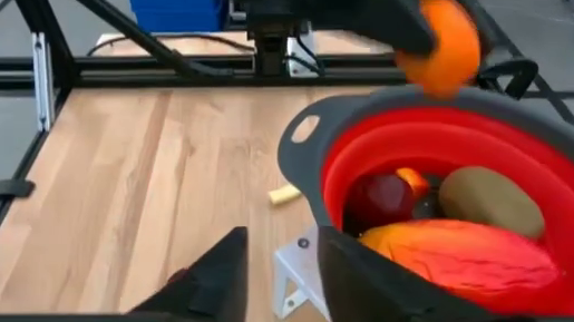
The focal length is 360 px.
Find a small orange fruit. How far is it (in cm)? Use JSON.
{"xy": [441, 71], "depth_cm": 15.8}
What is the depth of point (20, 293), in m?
0.408
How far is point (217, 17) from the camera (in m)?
2.073
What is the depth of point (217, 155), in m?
0.535
